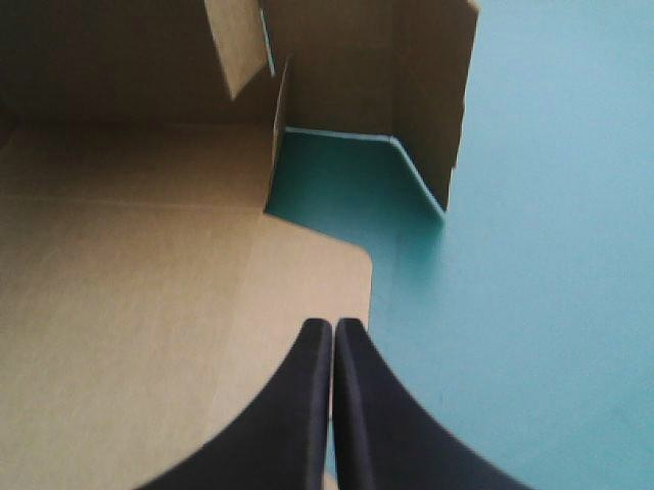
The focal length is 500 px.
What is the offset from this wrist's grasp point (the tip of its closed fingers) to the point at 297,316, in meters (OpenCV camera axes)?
(-0.022, 0.037, 0.240)

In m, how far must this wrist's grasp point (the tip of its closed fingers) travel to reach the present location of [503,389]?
0.25

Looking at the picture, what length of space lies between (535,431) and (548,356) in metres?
0.05

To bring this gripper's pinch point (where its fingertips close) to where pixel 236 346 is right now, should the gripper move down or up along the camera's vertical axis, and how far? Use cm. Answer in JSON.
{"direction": "down", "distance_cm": 5.5}

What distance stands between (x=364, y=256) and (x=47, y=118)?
334 millimetres

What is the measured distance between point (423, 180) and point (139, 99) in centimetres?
26.0

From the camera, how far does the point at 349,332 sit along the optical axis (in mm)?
108

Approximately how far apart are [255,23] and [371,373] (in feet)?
1.03

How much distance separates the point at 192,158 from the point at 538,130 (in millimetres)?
311

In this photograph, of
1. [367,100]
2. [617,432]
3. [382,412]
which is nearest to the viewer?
[382,412]

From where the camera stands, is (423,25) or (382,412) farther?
(423,25)

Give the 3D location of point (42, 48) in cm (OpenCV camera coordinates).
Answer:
(-22.7, -13.8, 40.7)

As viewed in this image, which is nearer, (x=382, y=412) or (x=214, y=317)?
(x=382, y=412)

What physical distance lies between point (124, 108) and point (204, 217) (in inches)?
5.44

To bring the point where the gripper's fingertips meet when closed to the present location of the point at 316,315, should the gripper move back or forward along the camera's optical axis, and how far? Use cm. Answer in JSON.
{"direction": "forward", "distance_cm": 24.0}

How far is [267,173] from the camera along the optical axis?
0.44 metres

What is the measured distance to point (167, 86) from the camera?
1.420ft

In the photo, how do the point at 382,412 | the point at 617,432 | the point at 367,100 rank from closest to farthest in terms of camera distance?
the point at 382,412
the point at 617,432
the point at 367,100

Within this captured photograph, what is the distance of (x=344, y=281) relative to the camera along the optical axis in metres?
0.38

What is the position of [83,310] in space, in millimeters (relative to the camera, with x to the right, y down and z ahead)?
(-179, 66, 375)

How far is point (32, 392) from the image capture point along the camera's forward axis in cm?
34.2

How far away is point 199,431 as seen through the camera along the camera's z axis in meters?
0.32

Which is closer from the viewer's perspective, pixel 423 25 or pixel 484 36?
pixel 423 25

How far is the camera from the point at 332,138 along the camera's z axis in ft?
1.52

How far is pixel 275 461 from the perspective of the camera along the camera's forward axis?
6.4 centimetres

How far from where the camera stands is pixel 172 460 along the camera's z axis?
31.1 centimetres

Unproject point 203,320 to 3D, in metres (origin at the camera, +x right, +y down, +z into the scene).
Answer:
(-0.088, 0.071, 0.365)
